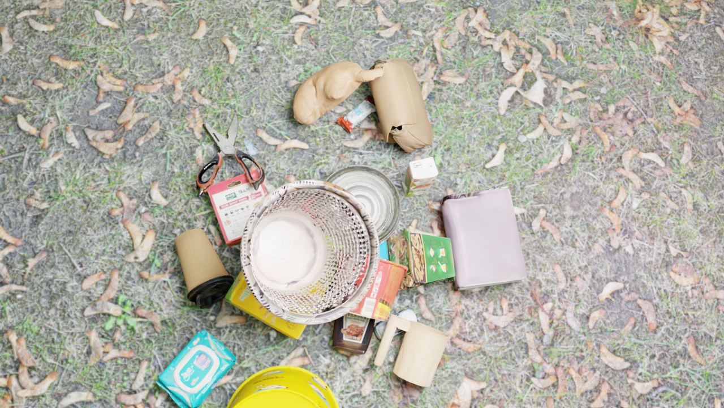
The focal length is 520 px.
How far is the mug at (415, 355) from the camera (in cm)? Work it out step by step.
Endpoints: (381, 339), (439, 362)
Physical span ~ 12.2 cm
Span in pixels = sqrt((439 - 381)**2 + (362 - 339)**2) = 62 px
Depth = focal length * physical span / span in pixels = 520 * 12.2 / 62 = 102.3 cm
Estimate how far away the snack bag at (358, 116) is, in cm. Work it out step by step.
Endpoints: (337, 123), (372, 97)
Physical span ~ 9.9 cm
Span in pixels = sqrt((372 - 337)**2 + (123 - 97)**2) = 44 px
Depth = focal length * physical span / span in pixels = 520 * 9.9 / 44 = 117.0 cm
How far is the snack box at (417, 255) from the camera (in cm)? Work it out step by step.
Endpoints: (387, 258), (453, 258)
Physical span ~ 13.4 cm
Span in pixels = 453 - 387 = 66 px
Depth = focal length * physical span / span in pixels = 520 * 13.4 / 66 = 105.6 cm
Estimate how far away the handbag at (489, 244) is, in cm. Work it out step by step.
Endpoints: (475, 191), (494, 285)
Physical span ~ 20.0 cm
Span in pixels = sqrt((494 - 475)**2 + (285 - 191)**2) = 96 px
Depth = focal length * physical span / span in pixels = 520 * 20.0 / 96 = 108.3 cm
